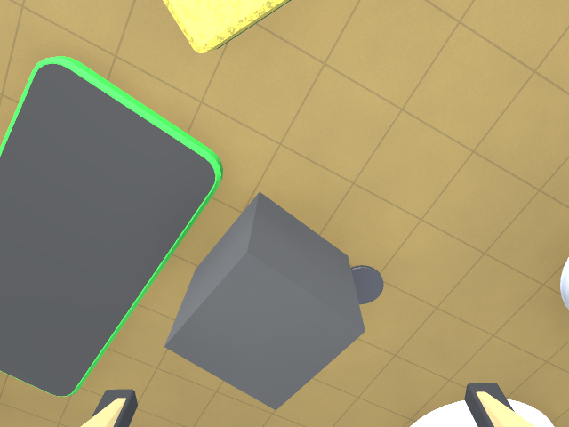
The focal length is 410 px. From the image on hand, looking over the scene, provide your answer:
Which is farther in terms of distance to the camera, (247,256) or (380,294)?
(380,294)

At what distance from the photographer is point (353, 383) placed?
21.2 cm

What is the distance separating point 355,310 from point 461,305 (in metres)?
0.075

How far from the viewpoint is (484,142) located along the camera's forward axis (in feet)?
0.516

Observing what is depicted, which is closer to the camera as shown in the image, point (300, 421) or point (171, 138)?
point (171, 138)

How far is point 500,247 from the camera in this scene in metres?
0.176

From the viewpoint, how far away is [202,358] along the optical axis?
0.467 feet

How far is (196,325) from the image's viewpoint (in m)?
0.136

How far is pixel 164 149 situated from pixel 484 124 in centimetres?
12.1

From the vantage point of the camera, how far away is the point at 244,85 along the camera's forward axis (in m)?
0.150

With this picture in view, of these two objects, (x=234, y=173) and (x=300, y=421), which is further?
(x=300, y=421)

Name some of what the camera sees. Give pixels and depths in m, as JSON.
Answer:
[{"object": "block", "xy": [268, 305], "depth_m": 0.132}, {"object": "phone", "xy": [86, 218], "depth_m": 0.165}, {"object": "coin", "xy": [367, 283], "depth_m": 0.183}]

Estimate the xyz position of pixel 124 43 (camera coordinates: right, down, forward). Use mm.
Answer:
(-57, -60, 145)

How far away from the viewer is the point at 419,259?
18.0 centimetres

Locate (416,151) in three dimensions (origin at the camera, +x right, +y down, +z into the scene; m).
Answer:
(0.051, -0.024, 0.159)

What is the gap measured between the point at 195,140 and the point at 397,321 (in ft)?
0.408

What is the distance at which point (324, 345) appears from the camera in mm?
139

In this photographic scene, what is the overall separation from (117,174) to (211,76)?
0.052m
